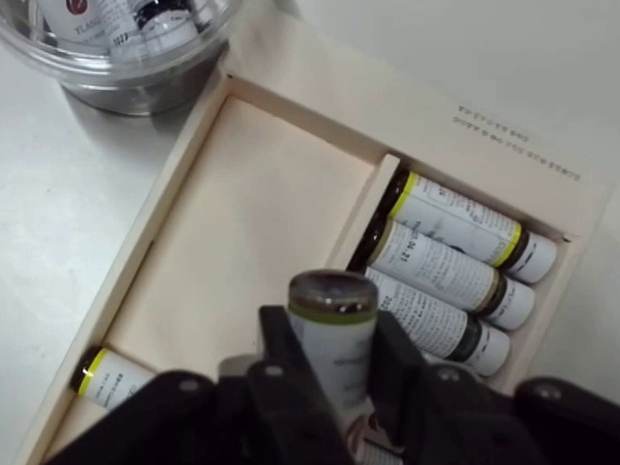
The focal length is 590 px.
Need the bottle at pixel [400, 253]'s length.
8.2 centimetres
How far off is the bottle at pixel [400, 253] from whoever took this picture?
26.7 centimetres
Not the length, the width: how wide is the bottle at pixel [400, 253]?
2.3 centimetres
